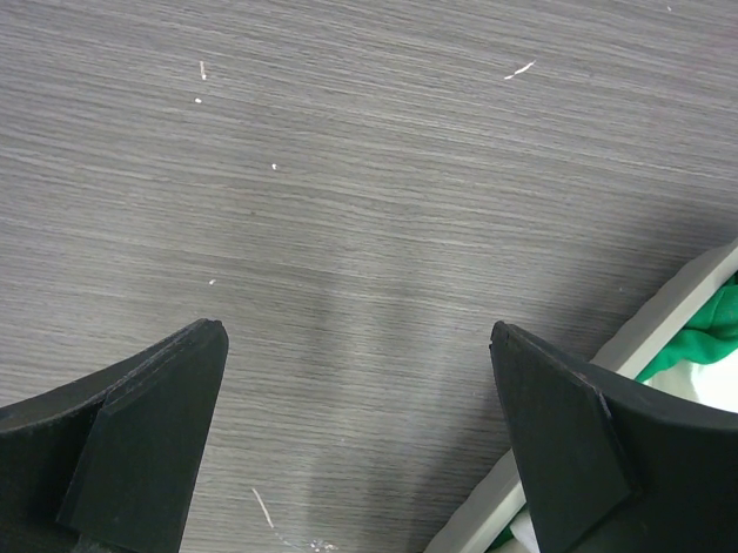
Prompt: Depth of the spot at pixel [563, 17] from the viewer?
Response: It's about 287 millimetres away.

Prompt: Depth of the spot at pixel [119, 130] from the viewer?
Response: It's about 250 millimetres away.

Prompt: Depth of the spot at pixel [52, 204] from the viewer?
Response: It's about 243 millimetres away.

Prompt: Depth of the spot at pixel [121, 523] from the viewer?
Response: It's about 87 millimetres away.

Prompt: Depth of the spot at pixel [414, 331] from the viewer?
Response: It's about 262 millimetres away.

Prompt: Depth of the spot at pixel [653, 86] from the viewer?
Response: It's about 291 millimetres away.

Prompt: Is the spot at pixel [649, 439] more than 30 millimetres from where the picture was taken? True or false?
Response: True.

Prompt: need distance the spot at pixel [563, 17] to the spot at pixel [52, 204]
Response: My estimate is 319 millimetres.

